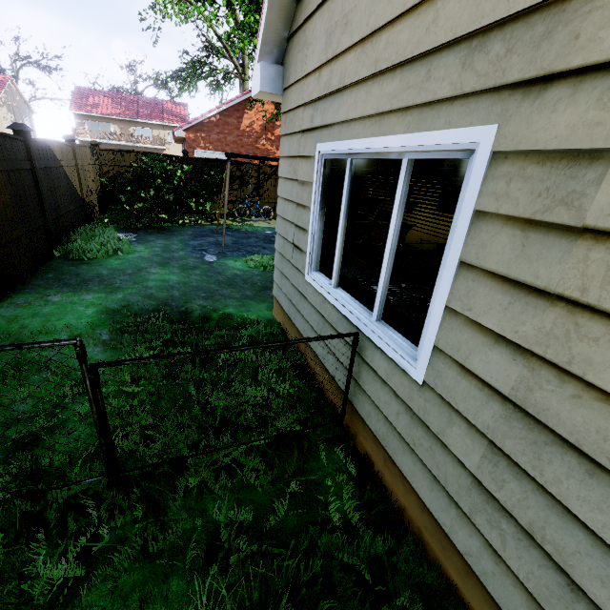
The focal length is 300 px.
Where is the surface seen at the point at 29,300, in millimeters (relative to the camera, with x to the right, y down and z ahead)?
(-4106, -64, 4539)

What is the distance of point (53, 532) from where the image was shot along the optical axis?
1.91 metres

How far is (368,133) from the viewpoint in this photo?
221 centimetres

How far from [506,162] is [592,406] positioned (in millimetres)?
1013

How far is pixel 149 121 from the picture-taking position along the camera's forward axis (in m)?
39.5

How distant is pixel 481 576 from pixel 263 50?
5.12 meters

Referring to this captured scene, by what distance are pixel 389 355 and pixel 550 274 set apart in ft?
3.74

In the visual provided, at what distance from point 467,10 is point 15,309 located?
574cm

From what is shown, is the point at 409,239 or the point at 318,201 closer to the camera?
the point at 318,201

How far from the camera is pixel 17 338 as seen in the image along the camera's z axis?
3.61 metres

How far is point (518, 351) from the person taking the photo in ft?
4.33

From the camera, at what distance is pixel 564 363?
3.77 ft

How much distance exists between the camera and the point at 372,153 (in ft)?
7.32

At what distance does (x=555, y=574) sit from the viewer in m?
1.25

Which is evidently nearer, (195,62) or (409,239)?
(409,239)

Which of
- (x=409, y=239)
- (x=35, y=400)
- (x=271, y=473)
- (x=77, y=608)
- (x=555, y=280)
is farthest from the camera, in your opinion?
(x=409, y=239)

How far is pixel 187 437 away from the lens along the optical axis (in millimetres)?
2623

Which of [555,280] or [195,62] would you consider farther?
[195,62]

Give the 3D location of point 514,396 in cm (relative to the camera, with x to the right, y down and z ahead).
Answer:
(92, 40, 134)

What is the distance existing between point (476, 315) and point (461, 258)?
0.97 ft

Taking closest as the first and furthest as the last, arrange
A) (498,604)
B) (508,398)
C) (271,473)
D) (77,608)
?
(508,398), (498,604), (77,608), (271,473)

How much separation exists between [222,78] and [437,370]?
2183 inches

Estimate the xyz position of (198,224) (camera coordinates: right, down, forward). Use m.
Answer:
(-3.90, -2.95, 11.19)
